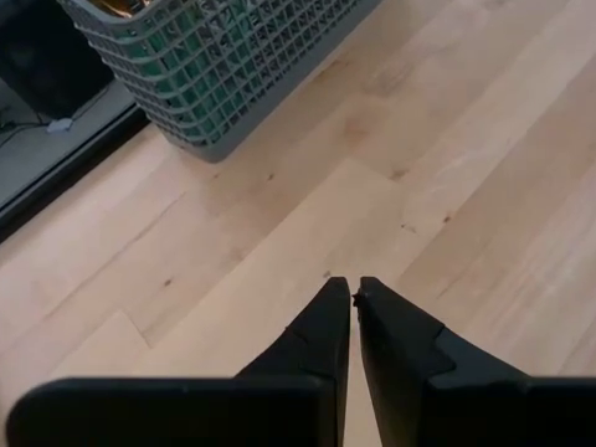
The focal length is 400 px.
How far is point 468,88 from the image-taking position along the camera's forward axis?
31.5cm

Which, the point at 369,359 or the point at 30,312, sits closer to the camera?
the point at 369,359

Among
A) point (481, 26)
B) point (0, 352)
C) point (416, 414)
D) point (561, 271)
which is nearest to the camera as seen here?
point (416, 414)

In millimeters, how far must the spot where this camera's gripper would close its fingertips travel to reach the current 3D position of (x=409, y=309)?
29

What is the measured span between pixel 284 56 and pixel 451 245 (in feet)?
0.716

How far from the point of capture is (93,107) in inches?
84.93

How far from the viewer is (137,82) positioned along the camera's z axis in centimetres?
30.6

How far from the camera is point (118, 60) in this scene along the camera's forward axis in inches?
11.54

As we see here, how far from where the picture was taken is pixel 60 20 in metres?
1.984

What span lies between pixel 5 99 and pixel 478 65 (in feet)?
9.128

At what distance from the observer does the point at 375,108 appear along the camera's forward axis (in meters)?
0.333

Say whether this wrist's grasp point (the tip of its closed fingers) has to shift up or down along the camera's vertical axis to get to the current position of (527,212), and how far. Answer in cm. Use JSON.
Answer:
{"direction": "up", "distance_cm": 2.7}

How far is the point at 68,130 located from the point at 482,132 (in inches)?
89.47

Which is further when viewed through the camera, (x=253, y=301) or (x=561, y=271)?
(x=253, y=301)

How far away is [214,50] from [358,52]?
15.0cm

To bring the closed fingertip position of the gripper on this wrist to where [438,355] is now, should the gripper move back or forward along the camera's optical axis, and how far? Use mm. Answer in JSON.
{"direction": "back", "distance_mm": 47}

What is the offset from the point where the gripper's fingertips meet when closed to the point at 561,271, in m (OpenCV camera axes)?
(0.134, 0.007, 0.109)

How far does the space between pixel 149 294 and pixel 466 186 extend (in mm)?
235

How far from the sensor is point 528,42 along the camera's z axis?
324 millimetres

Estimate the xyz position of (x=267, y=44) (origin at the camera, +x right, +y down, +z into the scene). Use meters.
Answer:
(-0.024, -0.146, 0.329)

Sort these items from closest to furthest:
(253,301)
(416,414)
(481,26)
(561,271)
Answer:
(416,414), (561,271), (253,301), (481,26)

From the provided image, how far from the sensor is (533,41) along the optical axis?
323 millimetres

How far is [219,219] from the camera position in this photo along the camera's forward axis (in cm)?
31.5

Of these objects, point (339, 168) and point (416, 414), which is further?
point (339, 168)

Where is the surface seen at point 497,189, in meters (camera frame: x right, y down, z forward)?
(0.130, -0.022, 0.258)

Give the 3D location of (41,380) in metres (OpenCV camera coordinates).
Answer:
(-0.176, 0.108, 0.279)

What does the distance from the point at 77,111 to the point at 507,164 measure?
2420 millimetres
